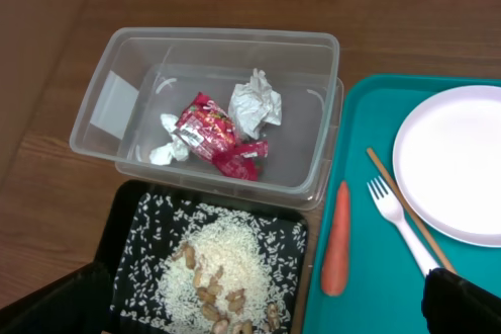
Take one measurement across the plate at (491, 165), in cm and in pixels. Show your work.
Actual span: about 18.3 cm
Opposite edges: (489, 86), (489, 246)
Apparent span = 246 - 86 = 160 px
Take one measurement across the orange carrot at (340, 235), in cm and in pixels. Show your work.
Actual span: about 12.1 cm
Opposite edges: (331, 294), (348, 189)
Apparent span = sqrt((348 - 331)^2 + (294 - 189)^2) = 106 px
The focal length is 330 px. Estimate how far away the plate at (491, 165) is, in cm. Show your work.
Depth = focal length * actual span / apparent span = 330 * 18.3 / 160 = 37.7 cm
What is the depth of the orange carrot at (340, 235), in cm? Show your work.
Depth = focal length * actual span / apparent span = 330 * 12.1 / 106 = 37.7 cm
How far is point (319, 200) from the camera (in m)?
0.408
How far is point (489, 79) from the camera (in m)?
0.397
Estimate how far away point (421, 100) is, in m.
0.415
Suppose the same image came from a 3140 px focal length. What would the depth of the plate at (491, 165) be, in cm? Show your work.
Depth = focal length * actual span / apparent span = 3140 * 18.3 / 160 = 359.1 cm
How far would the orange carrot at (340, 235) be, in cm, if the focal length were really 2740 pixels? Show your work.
Depth = focal length * actual span / apparent span = 2740 * 12.1 / 106 = 312.8 cm
